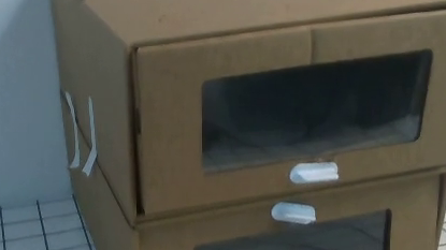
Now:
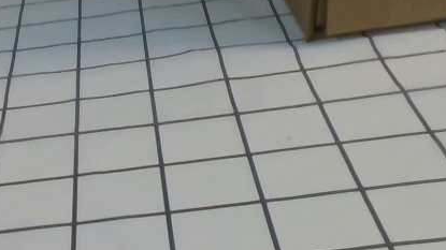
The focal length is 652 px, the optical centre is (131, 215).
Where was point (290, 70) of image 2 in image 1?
out of view
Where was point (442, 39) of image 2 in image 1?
out of view
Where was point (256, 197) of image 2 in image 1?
out of view
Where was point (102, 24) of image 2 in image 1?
out of view
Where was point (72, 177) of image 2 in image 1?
out of view
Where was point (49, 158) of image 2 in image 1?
out of view
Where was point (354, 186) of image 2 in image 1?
out of view
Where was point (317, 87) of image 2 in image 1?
out of view
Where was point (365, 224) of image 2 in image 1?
out of view
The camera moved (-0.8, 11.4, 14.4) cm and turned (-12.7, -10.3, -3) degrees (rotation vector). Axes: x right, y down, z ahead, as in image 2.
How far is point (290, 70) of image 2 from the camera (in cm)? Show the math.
Match in image 1: out of view, so can't triangulate
Depth by eye ≈ 40.0 cm
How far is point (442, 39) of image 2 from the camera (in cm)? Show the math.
Match in image 1: out of view, so can't triangulate
Depth by eye ≈ 40.5 cm
